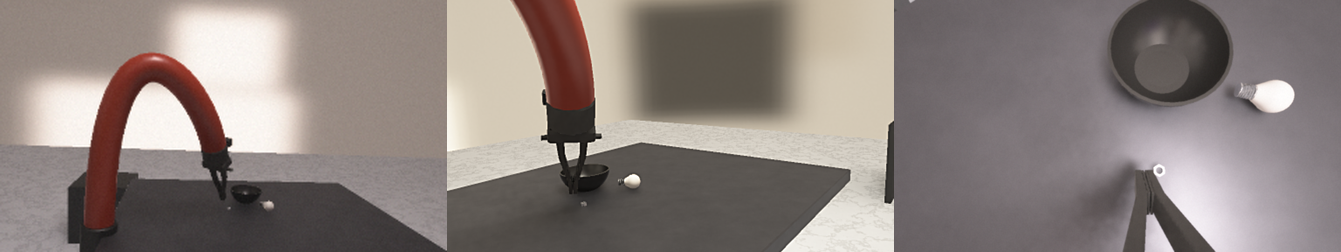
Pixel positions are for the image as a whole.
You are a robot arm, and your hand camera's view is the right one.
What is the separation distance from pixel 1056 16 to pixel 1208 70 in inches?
7.05

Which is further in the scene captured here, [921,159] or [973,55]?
[973,55]

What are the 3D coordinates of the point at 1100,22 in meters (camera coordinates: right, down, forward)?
(-0.020, -0.117, 0.223)

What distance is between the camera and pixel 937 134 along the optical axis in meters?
0.203

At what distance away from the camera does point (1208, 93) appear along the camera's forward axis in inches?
6.18

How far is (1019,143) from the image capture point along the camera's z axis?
19.7 cm

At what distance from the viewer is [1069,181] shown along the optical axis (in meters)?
0.187

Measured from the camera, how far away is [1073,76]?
0.210m

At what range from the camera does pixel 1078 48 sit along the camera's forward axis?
0.217 meters

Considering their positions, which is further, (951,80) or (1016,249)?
(951,80)

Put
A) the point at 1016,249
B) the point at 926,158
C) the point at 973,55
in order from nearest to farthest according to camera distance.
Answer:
1. the point at 1016,249
2. the point at 926,158
3. the point at 973,55

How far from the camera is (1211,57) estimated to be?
0.185 meters

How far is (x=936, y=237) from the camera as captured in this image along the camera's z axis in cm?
18.2

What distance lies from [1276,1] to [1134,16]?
0.169 meters

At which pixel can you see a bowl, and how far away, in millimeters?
(1170, 51), 207 millimeters

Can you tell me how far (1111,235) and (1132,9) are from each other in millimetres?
204

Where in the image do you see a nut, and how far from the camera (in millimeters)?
(1162,168), 181 millimeters

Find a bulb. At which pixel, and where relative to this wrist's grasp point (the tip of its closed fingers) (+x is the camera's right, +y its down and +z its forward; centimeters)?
(1267, 95), offset (11.1, -6.8, 1.8)

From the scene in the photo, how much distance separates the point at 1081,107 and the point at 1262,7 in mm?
229

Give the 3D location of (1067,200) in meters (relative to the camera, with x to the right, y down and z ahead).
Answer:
(-0.048, 0.070, 0.184)
